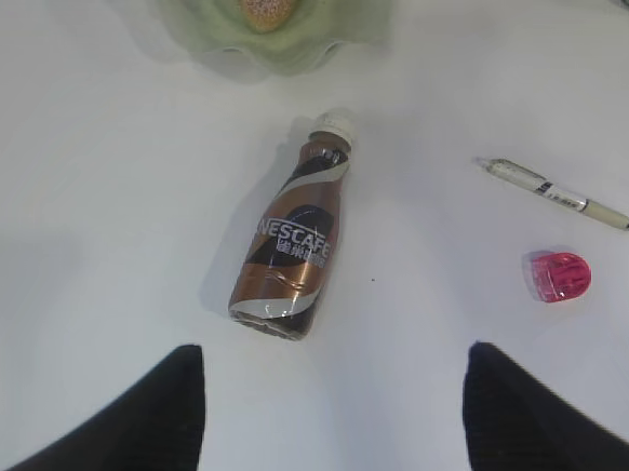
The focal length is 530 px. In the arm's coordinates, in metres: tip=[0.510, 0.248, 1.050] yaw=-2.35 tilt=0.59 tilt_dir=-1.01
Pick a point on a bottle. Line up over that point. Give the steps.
Bottle: pixel (280, 283)
Going straight down, the gripper lands at: (273, 360)
Error right in the image ≈ 0.000 m
Error up in the image ≈ 0.049 m
Image right, in the arm's axes = (cos(yaw), sin(yaw)) = (cos(-2.35), sin(-2.35)) = (-0.703, -0.711)
Image up, in the arm's axes = (-sin(yaw), cos(yaw)) = (0.711, -0.703)
Move = error right × image right + error up × image up = 0.000 × (-0.703, -0.711) + 0.049 × (0.711, -0.703) = (0.035, -0.034) m
Goal = tip + move = (0.510, 0.248) + (0.035, -0.034) = (0.545, 0.214) m
Length of the move = √(0.035² + (-0.034)²) = 0.049 m
Lined up already (within 0.02 m)? 0.049 ≥ 0.02, so no
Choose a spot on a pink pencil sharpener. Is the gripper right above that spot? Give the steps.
Pink pencil sharpener: pixel (561, 276)
Going straight down, the gripper lands at: (273, 360)
Error right in the image ≈ 0.222 m
Error up in the image ≈ 0.067 m
Image right, in the arm's axes = (cos(yaw), sin(yaw)) = (cos(-2.35), sin(-2.35)) = (-0.703, -0.711)
Image up, in the arm's axes = (-sin(yaw), cos(yaw)) = (0.711, -0.703)
Move = error right × image right + error up × image up = 0.222 × (-0.703, -0.711) + 0.067 × (0.711, -0.703) = (-0.108, -0.205) m
Goal = tip + move = (0.510, 0.248) + (-0.108, -0.205) = (0.402, 0.043) m
Length of the move = √((-0.108)² + (-0.205)²) = 0.232 m
Lined up (within 0.02 m)? 0.232 ≥ 0.02, so no
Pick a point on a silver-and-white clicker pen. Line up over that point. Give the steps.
Silver-and-white clicker pen: pixel (502, 167)
Going straight down, the gripper lands at: (273, 360)
Error right in the image ≈ 0.183 m
Error up in the image ≈ 0.155 m
Image right, in the arm's axes = (cos(yaw), sin(yaw)) = (cos(-2.35), sin(-2.35)) = (-0.703, -0.711)
Image up, in the arm's axes = (-sin(yaw), cos(yaw)) = (0.711, -0.703)
Move = error right × image right + error up × image up = 0.183 × (-0.703, -0.711) + 0.155 × (0.711, -0.703) = (-0.018, -0.239) m
Goal = tip + move = (0.510, 0.248) + (-0.018, -0.239) = (0.492, 0.009) m
Length of the move = √((-0.018)² + (-0.239)²) = 0.240 m
Lined up already (within 0.02 m)? 0.240 ≥ 0.02, so no
